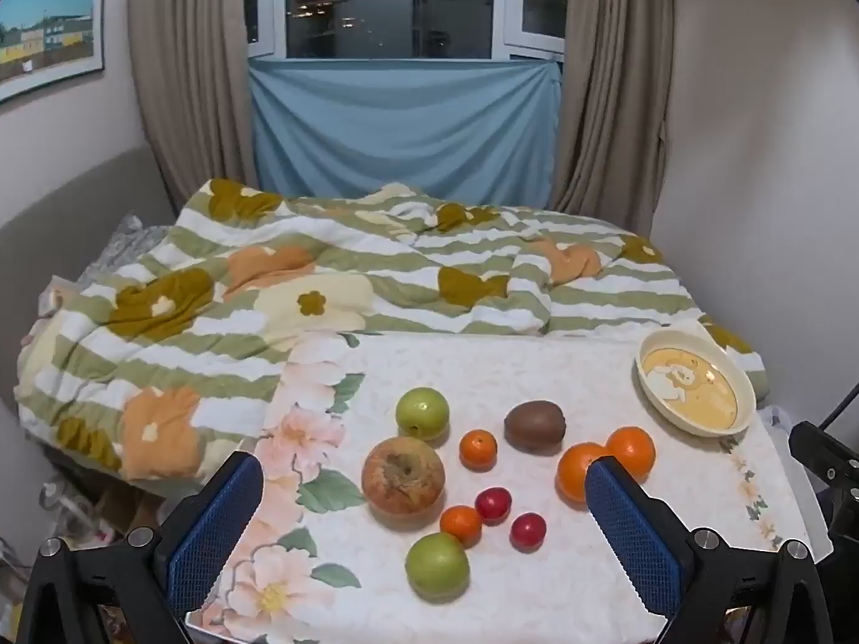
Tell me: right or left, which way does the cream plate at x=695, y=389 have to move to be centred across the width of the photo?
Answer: Left.
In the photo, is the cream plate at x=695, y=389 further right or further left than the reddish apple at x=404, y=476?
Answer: Right.
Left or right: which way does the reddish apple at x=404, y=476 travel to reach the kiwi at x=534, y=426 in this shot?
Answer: Right.
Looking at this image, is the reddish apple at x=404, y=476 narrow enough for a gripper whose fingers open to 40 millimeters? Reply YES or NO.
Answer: NO.
